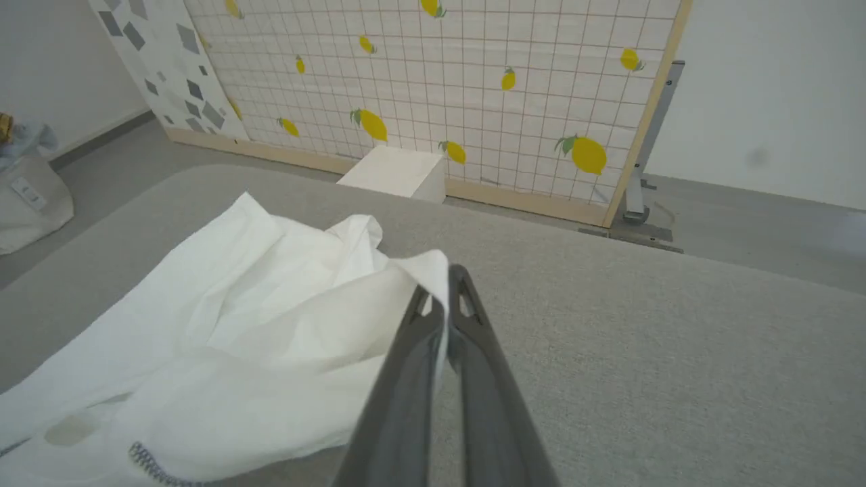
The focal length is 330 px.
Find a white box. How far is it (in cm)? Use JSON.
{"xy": [398, 171], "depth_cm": 88.5}
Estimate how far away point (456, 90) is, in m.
0.788
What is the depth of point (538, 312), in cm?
28.5
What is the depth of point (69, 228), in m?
1.062
